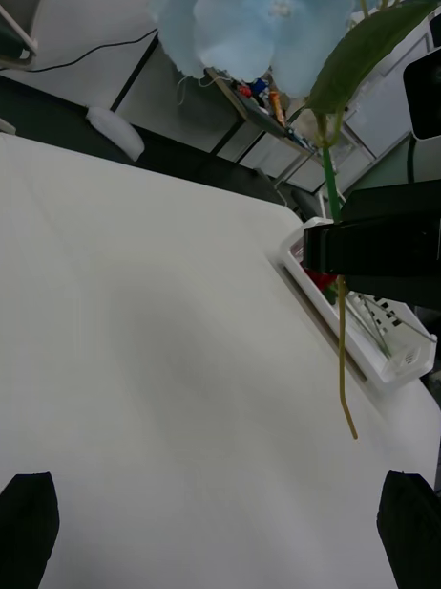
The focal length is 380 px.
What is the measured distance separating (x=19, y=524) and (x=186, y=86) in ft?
9.33

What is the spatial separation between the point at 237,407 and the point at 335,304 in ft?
1.64

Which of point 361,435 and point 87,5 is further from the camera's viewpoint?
point 87,5

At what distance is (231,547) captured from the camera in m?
0.32

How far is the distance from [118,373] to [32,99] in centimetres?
212.2

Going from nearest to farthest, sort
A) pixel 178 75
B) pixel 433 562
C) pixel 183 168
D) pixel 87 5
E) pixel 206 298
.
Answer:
pixel 433 562 < pixel 206 298 < pixel 87 5 < pixel 178 75 < pixel 183 168

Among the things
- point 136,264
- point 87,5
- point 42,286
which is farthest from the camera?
point 87,5

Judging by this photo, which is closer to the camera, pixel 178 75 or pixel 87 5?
pixel 87 5

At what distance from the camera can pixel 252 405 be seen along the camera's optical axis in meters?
0.46

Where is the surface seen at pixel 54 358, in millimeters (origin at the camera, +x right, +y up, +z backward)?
(-140, -54, -316)

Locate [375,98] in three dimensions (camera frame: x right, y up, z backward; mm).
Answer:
(1540, 1951, -3704)

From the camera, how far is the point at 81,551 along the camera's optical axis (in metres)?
0.24

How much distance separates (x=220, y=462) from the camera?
1.206ft

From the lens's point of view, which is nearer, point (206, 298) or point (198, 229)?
point (206, 298)

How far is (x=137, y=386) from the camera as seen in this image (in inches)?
14.05

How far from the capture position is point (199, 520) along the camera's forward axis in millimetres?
314

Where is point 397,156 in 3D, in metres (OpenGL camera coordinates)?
(2.229, 1.740, -4.699)

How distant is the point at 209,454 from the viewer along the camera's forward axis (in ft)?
1.20

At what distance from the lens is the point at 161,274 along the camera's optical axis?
1.622ft

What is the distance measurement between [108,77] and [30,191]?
2110 mm

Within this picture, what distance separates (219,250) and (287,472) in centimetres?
36.9

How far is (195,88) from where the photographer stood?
257.1cm

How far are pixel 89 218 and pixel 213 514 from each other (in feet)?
1.16
